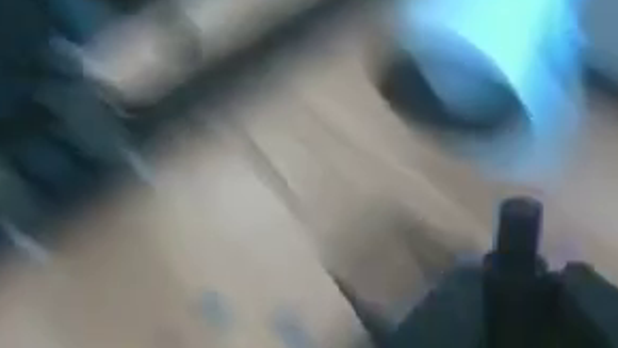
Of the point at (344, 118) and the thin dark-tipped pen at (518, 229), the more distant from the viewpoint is the point at (344, 118).
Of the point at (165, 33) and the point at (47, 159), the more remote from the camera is the point at (165, 33).
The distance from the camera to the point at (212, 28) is 74cm.
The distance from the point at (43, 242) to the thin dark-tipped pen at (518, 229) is 59cm.
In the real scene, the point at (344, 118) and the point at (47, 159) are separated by 25cm, point to point.
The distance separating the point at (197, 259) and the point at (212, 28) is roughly 28cm.
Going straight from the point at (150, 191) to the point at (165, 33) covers 21cm.
